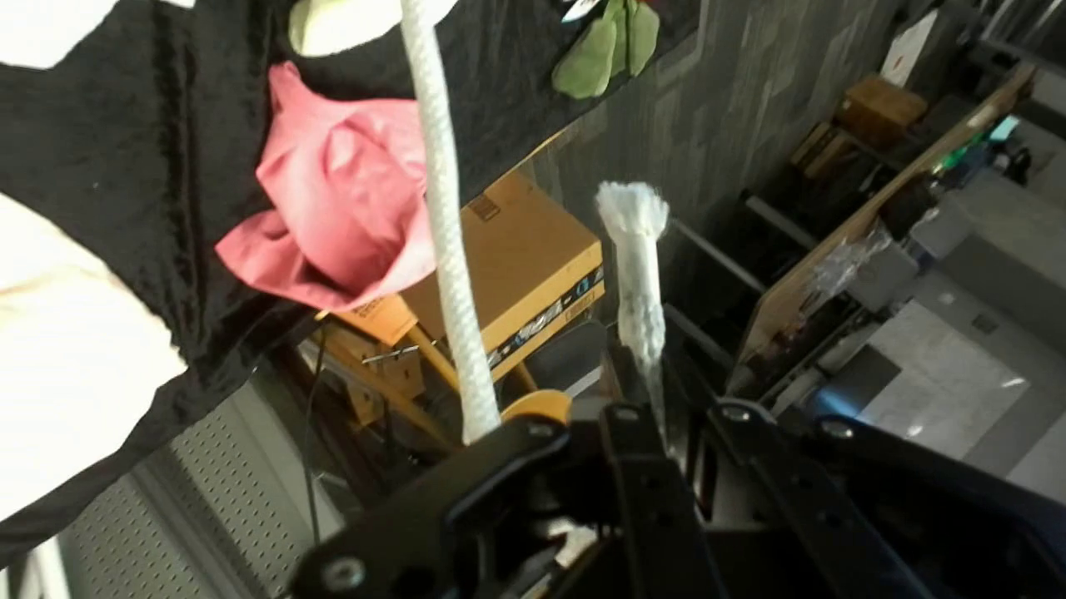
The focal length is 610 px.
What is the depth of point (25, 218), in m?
0.39
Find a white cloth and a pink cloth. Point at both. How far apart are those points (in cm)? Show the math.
White cloth: pixel (90, 358), depth ≈ 43.8 cm
Pink cloth: pixel (342, 167), depth ≈ 47.1 cm
Difference across the image ≈ 22.4 cm
Depth difference = 47.1 - 43.8 = 3.3 cm
Distance = √(difference across the image² + depth difference²) = √(22.4² + 3.3²) = 22.6 cm
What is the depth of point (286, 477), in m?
1.05
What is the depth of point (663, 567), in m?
0.08
